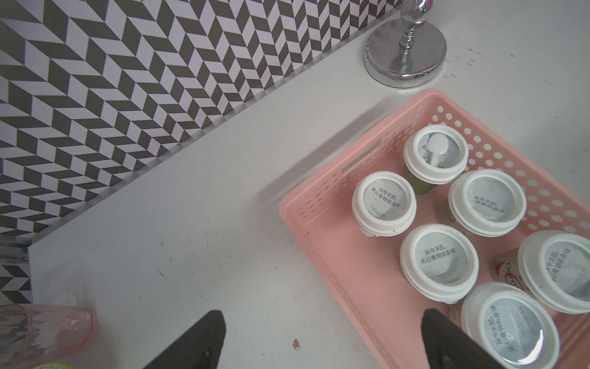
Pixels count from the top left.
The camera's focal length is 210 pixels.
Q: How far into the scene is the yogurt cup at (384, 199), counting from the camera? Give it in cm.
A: 24.2 centimeters, roughly.
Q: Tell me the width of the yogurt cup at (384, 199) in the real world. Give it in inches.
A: That'd be about 2.7 inches.
